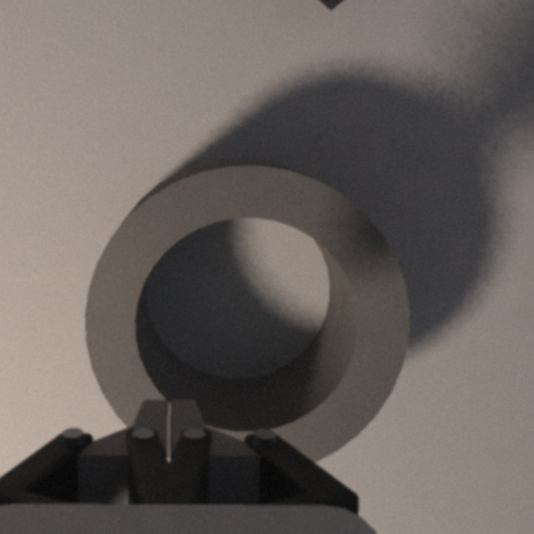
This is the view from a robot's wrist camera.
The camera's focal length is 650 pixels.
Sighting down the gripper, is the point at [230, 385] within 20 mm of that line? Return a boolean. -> false
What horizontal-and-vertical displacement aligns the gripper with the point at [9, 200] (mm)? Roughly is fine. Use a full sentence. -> The horizontal and vertical correction to target the point at [9, 200] is 66 mm to the left and 47 mm up.
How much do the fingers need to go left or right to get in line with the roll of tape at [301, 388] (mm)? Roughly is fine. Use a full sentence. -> In the left-right direction, the roll of tape is displaced from the claw by 50 mm to the right.
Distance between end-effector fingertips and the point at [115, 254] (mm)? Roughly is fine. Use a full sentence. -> The gap from the gripper tips to the point at [115, 254] is around 73 mm.
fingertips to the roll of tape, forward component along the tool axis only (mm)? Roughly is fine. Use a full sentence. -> Ignoring sideways offset, the roll of tape is ahead of the fingertips along the gripper's axis by 79 mm.
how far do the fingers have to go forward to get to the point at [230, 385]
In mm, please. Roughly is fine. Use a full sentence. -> In the gripper's forward direction, the gap from the tips to the point at [230, 385] measures 100 mm.
